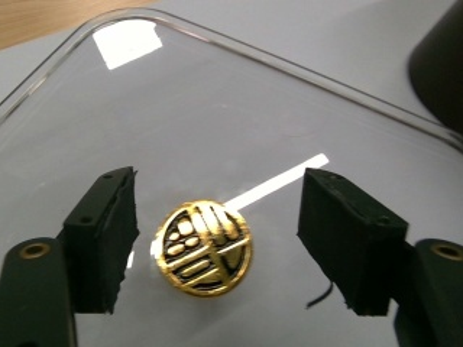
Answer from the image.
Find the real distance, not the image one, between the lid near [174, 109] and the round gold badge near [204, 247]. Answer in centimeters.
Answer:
8.0 cm or so.
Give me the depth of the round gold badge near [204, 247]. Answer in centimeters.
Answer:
I'd estimate 13.8 cm.
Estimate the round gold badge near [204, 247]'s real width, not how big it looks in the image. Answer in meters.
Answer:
Close to 0.042 m.
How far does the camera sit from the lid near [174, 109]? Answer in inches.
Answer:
I'd estimate 6.9 in.
